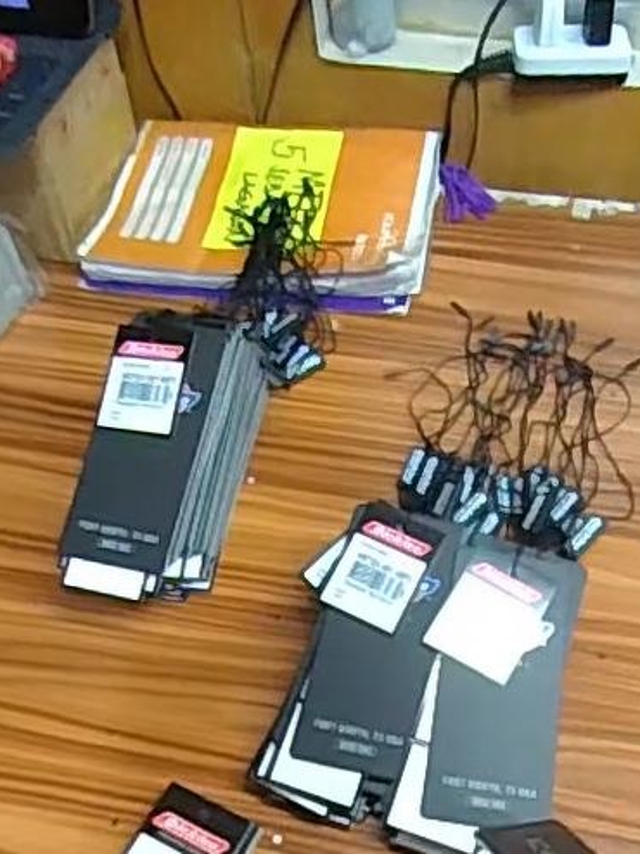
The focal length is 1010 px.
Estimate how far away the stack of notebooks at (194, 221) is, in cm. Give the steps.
Edges: (80, 242), (429, 255)
True size ~ 21.9 cm
Apparent size = sqrt((429 - 80)**2 + (255 - 242)**2) = 349 px
Depth = focal length * true size / apparent size = 1010 * 21.9 / 349 = 63.4 cm
